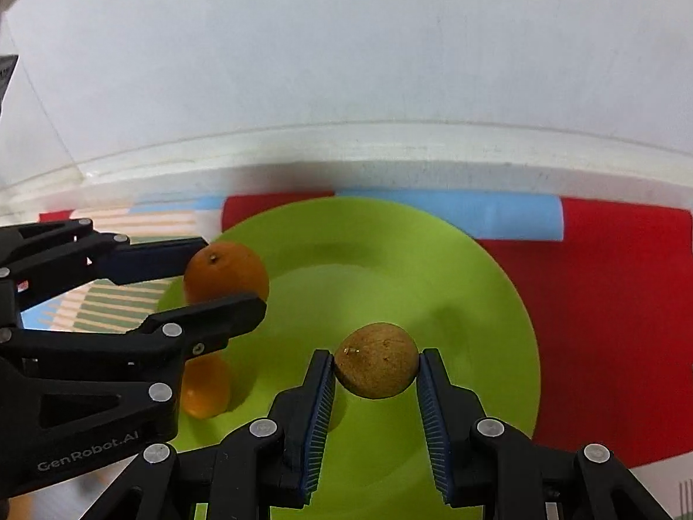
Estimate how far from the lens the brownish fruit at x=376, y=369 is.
The brownish fruit at x=376, y=369 sits about 0.104 metres away.
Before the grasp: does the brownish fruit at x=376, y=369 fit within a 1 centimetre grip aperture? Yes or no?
no
